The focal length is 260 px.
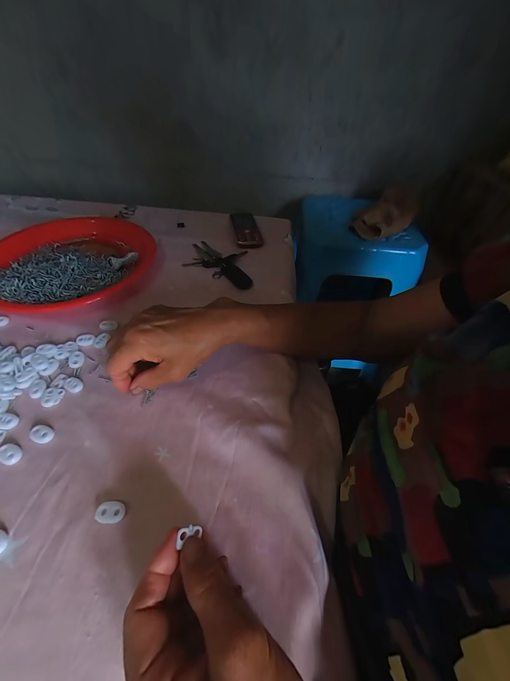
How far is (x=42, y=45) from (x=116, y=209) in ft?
1.123

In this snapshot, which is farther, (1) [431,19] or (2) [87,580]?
(1) [431,19]

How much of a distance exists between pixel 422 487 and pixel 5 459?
1.130ft

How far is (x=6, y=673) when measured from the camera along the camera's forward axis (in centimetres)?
16.0

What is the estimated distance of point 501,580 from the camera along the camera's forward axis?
0.403 feet

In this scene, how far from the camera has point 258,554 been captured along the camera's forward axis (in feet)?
0.670

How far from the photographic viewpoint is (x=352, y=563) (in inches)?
7.97

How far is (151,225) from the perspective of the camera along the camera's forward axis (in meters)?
0.540

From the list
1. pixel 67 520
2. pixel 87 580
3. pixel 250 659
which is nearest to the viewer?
pixel 250 659

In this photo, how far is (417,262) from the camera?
0.575 m

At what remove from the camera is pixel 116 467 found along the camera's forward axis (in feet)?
0.786

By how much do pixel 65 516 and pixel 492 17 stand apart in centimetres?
114.6

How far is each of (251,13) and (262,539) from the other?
2.248 feet

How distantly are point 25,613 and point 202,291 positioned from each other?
36.5cm

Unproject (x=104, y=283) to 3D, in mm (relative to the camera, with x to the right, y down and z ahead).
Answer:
(-234, -89, 401)

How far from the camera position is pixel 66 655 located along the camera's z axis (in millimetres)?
167

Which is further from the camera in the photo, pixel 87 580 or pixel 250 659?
pixel 87 580

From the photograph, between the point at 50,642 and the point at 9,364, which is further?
the point at 9,364

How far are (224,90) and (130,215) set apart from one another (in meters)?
0.384

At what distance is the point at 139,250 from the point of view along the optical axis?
1.529 ft

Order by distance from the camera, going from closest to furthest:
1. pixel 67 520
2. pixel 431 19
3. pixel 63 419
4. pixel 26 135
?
pixel 67 520 < pixel 63 419 < pixel 431 19 < pixel 26 135

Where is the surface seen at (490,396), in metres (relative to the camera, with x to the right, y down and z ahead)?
(0.152, 0.036, 0.166)

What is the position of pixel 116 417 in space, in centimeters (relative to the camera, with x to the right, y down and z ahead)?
(-14.5, 8.0, 27.0)
